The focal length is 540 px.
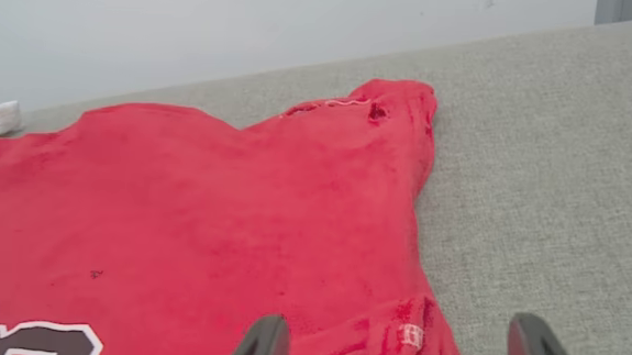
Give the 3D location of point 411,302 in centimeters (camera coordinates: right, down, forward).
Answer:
(3.1, 4.1, 17.2)

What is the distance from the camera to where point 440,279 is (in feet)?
0.690

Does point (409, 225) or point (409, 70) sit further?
point (409, 70)

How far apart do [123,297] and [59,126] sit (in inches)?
7.30

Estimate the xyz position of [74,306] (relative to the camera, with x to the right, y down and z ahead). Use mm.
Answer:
(-100, 54, 235)

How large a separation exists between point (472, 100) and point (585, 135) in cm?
6.8

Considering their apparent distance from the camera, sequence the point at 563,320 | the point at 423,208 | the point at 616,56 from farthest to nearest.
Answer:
the point at 616,56 → the point at 423,208 → the point at 563,320

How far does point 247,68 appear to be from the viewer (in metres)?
0.569

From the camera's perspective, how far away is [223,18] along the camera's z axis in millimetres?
538

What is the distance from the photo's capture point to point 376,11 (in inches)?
20.78

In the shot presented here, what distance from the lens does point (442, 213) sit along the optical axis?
23.9cm

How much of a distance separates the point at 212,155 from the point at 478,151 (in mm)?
133

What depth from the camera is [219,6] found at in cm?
53.1

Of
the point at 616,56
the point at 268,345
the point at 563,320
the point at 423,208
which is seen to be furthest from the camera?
the point at 616,56

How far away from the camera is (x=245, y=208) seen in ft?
0.826

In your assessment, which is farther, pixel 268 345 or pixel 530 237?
pixel 530 237

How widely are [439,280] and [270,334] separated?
4.97 inches

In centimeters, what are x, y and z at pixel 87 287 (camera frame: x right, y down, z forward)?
(-9.7, 4.8, 24.2)

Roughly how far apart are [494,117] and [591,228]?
0.302ft

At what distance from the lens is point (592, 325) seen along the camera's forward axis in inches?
7.12

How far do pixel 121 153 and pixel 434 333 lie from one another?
0.194 meters

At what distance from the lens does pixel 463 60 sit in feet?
1.135
